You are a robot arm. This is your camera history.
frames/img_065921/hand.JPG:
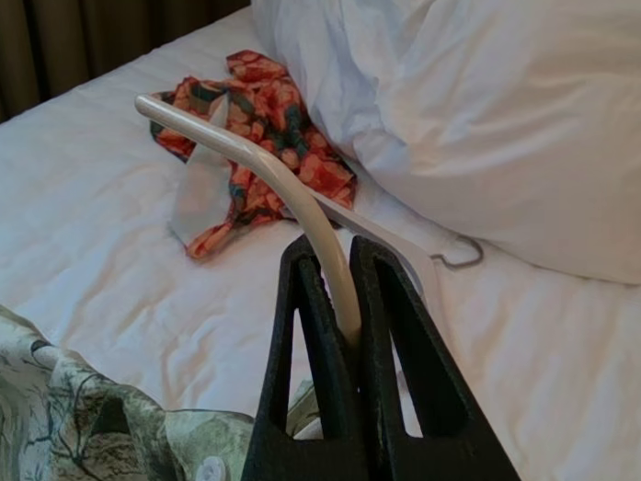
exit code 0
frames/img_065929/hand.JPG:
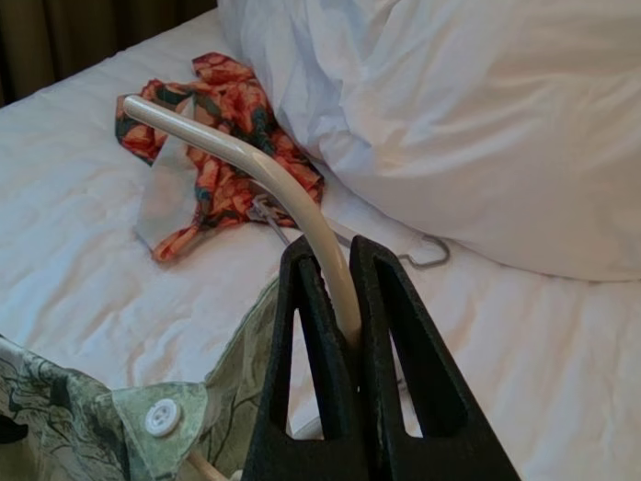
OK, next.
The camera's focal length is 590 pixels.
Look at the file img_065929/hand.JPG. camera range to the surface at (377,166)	0.825 m
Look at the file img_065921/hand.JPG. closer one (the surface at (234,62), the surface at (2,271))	the surface at (2,271)
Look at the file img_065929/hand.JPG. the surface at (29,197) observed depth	0.840 m
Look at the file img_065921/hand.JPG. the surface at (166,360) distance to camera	0.676 m
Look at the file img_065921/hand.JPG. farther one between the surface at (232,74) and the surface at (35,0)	the surface at (35,0)
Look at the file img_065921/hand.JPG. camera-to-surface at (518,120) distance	0.787 m
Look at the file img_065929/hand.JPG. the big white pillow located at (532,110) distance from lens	0.784 m
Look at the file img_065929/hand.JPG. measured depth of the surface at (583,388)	0.736 m
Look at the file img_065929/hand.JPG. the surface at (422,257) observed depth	0.871 m
